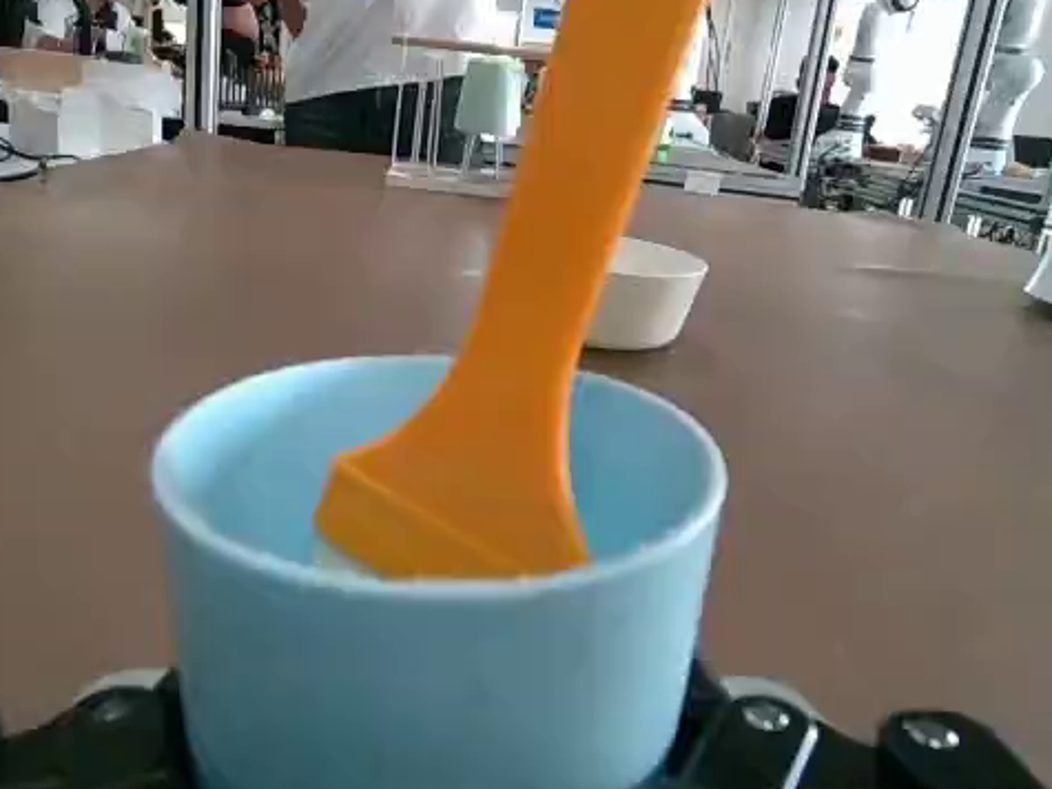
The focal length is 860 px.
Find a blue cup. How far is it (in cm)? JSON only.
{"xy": [368, 714], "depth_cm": 7.8}
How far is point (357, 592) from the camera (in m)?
0.07
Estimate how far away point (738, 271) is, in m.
0.75
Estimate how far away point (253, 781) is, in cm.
8.6
